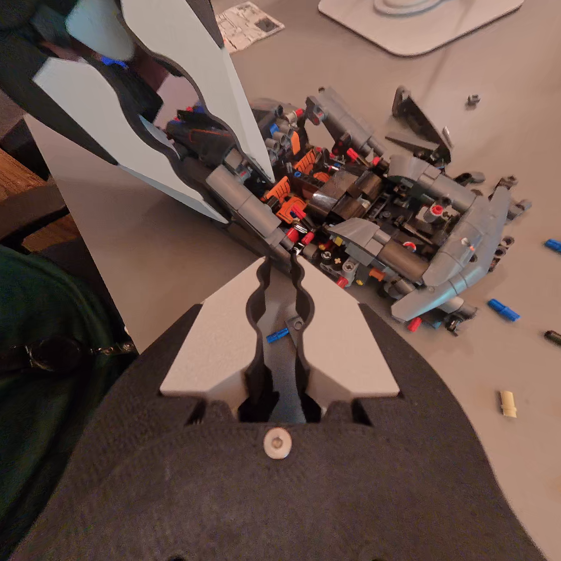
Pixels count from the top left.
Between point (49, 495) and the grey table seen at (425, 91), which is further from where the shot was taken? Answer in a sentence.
Between the grey table seen at (425, 91) and point (49, 495), the greater distance from the camera belongs to the grey table seen at (425, 91).
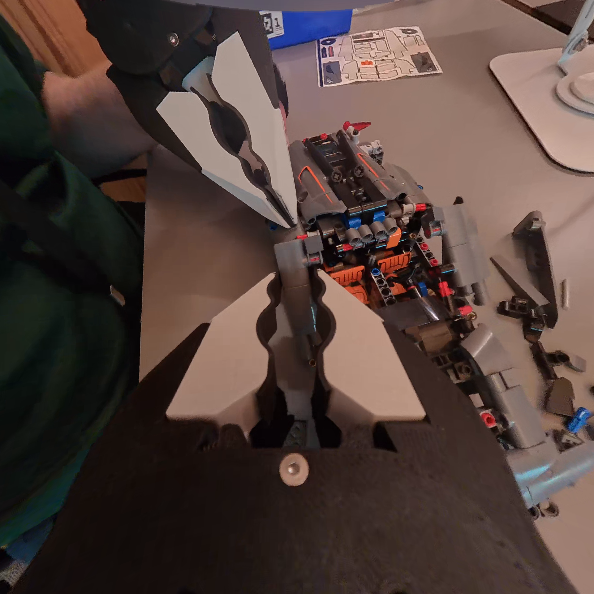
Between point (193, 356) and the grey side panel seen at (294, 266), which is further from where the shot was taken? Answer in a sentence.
Between the grey side panel seen at (294, 266) and point (193, 356), the greater distance from the camera belongs to the grey side panel seen at (294, 266).
